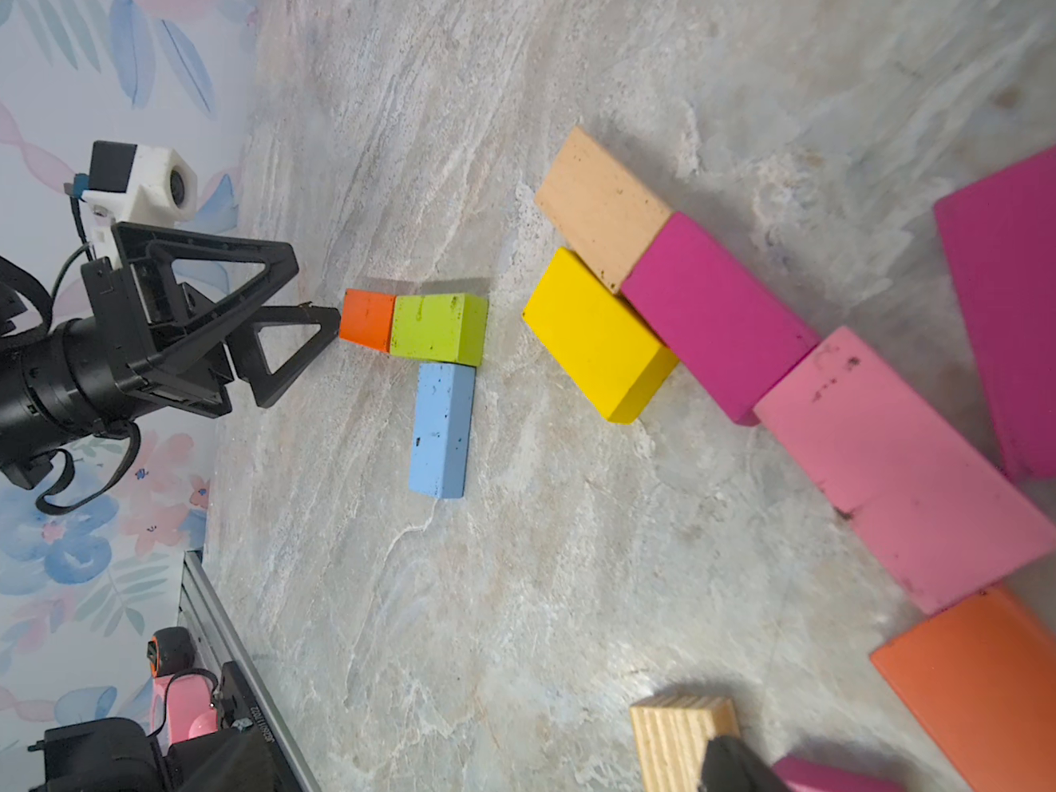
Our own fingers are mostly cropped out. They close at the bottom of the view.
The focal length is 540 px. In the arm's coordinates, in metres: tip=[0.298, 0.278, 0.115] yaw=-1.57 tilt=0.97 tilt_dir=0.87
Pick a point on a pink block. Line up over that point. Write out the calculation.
Pink block: pixel (904, 469)
Spot straight below the gripper: (749, 661)
Offset right in the image ~ 0.044 m
Offset up in the image ~ 0.052 m
Image right, in the arm's axes = (cos(yaw), sin(yaw)) = (cos(-1.57), sin(-1.57)) = (0.001, -1.000)
Image up, in the arm's axes = (-sin(yaw), cos(yaw)) = (1.000, 0.001)
Move = offset right * image right + offset up * image up = 0.044 * (0.001, -1.000) + 0.052 * (1.000, 0.001) = (0.052, -0.044) m
New position = tip + move = (0.298, 0.278) + (0.052, -0.044) = (0.350, 0.234) m
Length of the move = sqrt(0.052**2 + (-0.044)**2) = 0.068 m
Lined up before the move (within 0.02 m)? 0.068 >= 0.02, so no
